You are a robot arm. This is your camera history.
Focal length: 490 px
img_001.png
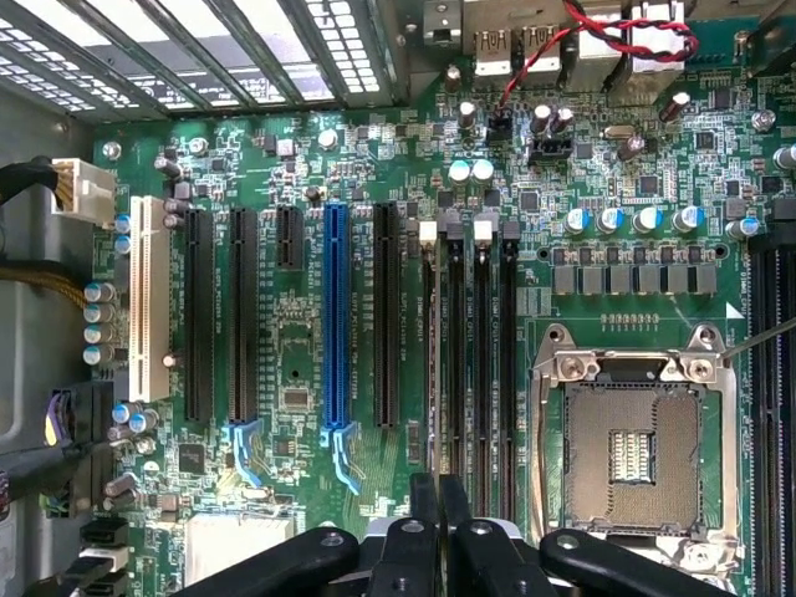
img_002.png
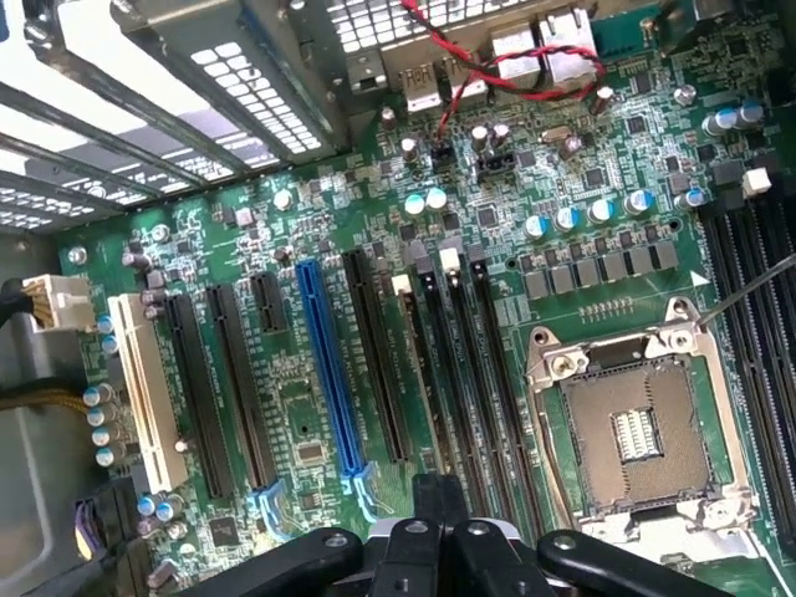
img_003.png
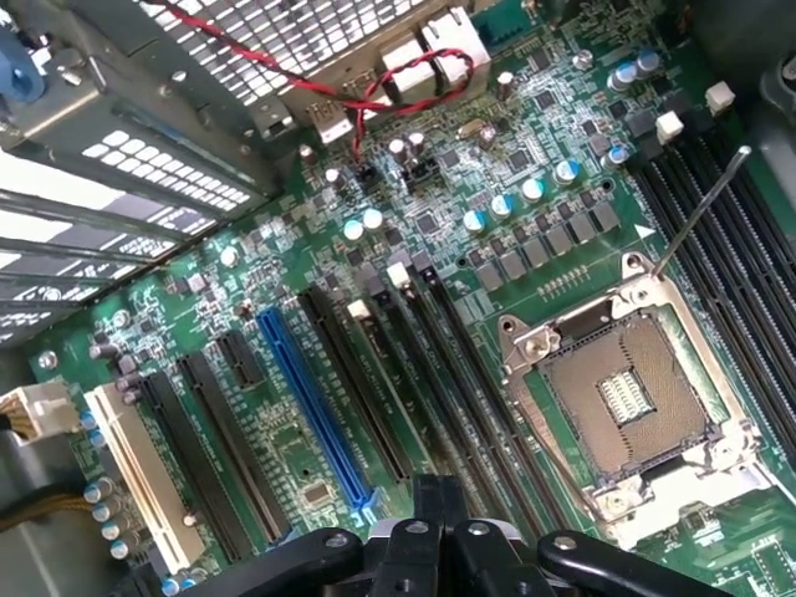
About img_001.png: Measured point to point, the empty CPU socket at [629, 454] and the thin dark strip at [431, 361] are 8 centimetres apart.
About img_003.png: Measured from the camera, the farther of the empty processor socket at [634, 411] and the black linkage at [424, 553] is the empty processor socket.
